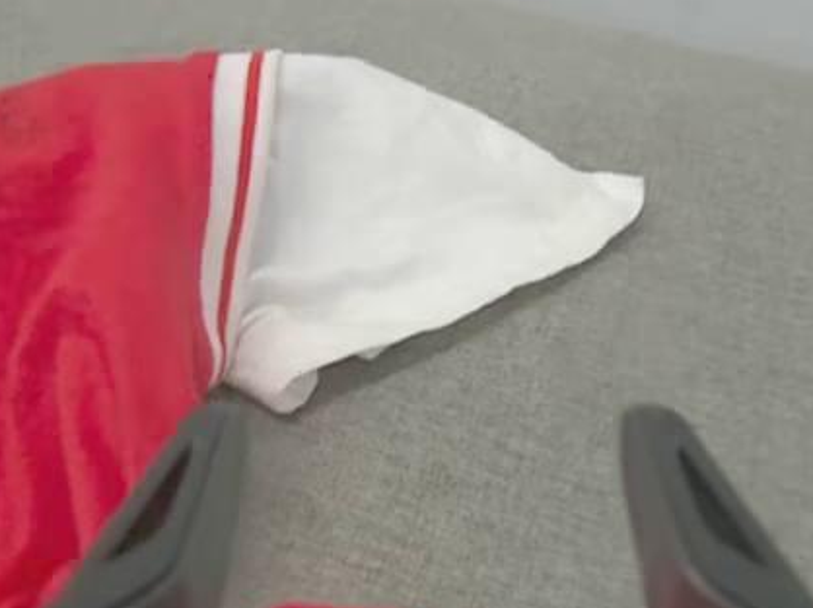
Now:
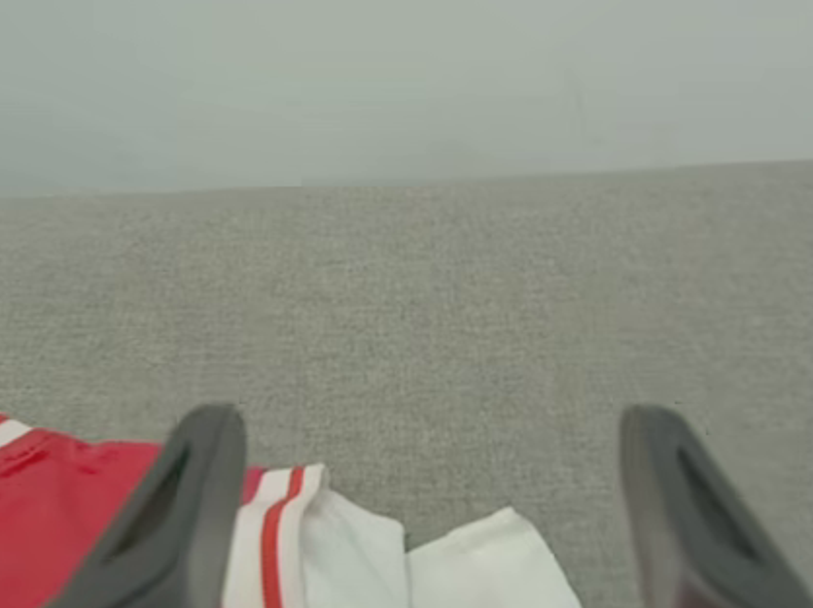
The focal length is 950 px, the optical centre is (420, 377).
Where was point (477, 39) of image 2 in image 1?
out of view
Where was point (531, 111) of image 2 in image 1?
out of view
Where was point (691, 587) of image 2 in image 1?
on the gripper
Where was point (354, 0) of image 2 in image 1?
out of view
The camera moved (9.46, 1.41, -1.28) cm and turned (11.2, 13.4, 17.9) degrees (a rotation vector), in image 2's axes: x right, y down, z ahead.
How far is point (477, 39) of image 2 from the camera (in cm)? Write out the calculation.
Same point in image 1: out of view, so can't triangulate
Depth by eye ≈ 52.8 cm
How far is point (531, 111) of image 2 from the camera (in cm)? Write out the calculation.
Same point in image 1: out of view, so can't triangulate
Depth by eye ≈ 55.4 cm
